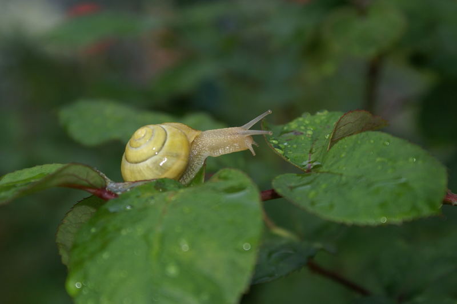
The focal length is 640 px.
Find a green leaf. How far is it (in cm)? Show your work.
Position in the image: (370, 182)
Edge pixels: (274, 187), (445, 177)
Apparent size = sqrt((445 - 274)^2 + (187 - 177)^2) = 171 px
Real size: about 4.6 cm
Depth = focal length * real size / apparent size = 640 * 4.6 / 171 = 17.2 cm
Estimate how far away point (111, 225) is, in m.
0.170
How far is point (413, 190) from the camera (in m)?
0.166
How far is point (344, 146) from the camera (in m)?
0.188
